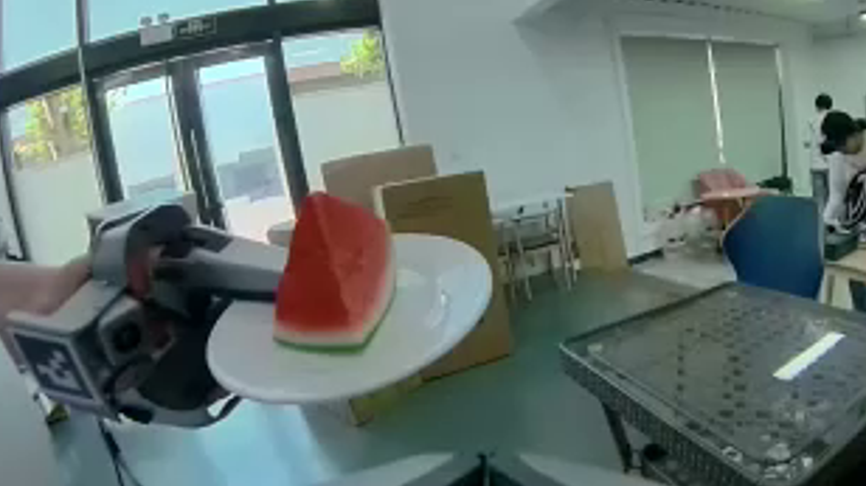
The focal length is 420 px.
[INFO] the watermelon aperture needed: 5.1 centimetres
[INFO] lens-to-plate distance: 19.4 centimetres
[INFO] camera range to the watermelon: 18.6 centimetres
